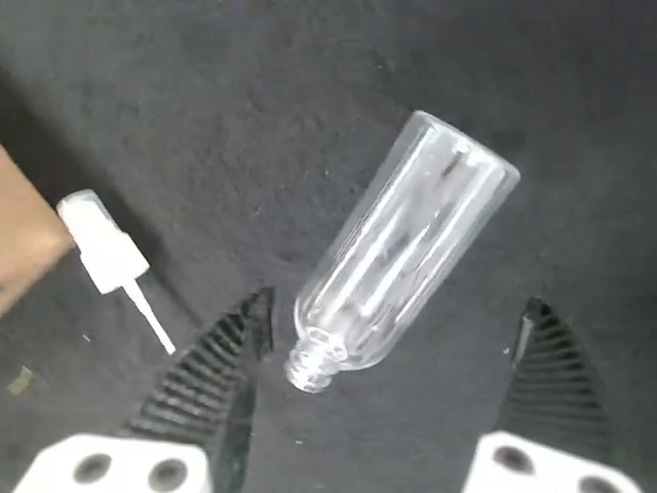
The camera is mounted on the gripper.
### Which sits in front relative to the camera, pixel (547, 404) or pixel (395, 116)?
pixel (547, 404)

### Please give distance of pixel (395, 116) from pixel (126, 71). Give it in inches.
4.5 inches

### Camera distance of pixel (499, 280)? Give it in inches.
7.3 inches

